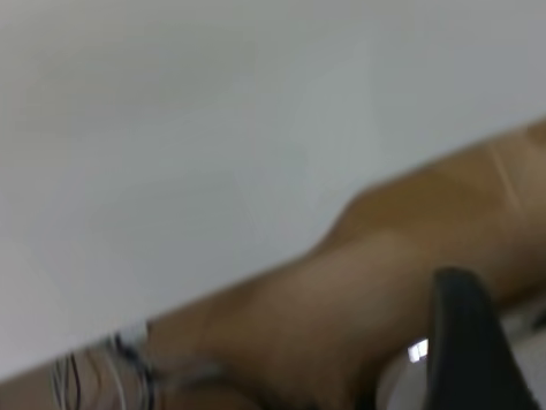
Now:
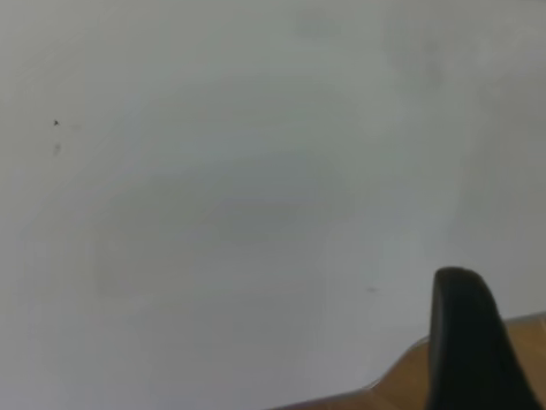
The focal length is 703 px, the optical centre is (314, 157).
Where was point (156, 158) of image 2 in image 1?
[30, 49]
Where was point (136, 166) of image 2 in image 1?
[10, 62]
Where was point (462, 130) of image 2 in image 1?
out of view
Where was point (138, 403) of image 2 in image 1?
[75, 315]
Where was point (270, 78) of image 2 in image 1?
out of view
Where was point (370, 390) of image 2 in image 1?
[311, 257]
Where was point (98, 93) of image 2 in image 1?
out of view
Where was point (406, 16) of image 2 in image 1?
out of view
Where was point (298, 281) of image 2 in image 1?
[219, 161]
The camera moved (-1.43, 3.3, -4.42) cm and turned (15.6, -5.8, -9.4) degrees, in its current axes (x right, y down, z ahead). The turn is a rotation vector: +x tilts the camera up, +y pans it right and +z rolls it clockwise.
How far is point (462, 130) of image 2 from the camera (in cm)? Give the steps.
Match in image 1: out of view, so can't triangulate
Estimated depth: about 53.6 cm
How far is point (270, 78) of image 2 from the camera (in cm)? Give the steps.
Match in image 1: out of view, so can't triangulate
Estimated depth: about 55.6 cm
